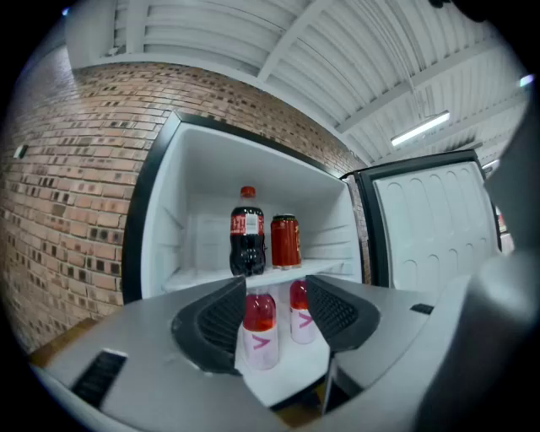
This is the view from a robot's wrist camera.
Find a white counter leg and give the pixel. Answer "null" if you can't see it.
null
Which of these is closer to the viewer: the pink bottle at column 259, row 326 or the spot at column 184, row 283? Answer "null" if you can't see it.
the spot at column 184, row 283
